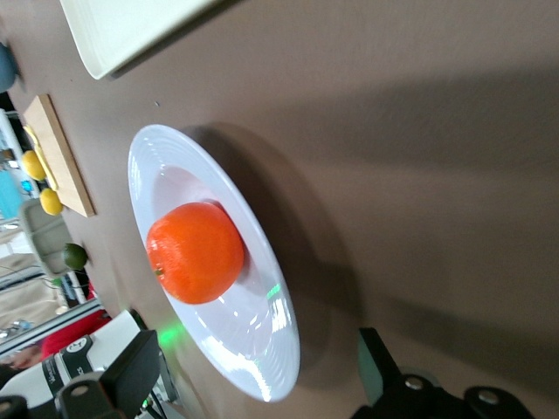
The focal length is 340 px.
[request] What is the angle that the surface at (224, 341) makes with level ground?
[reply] About 24°.
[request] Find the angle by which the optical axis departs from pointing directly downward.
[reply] About 54°.
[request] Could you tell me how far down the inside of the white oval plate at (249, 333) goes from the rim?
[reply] About 2.5cm.
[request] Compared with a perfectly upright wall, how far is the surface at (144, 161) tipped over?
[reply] About 74°.
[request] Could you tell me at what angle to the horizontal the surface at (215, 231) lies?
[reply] About 88°.
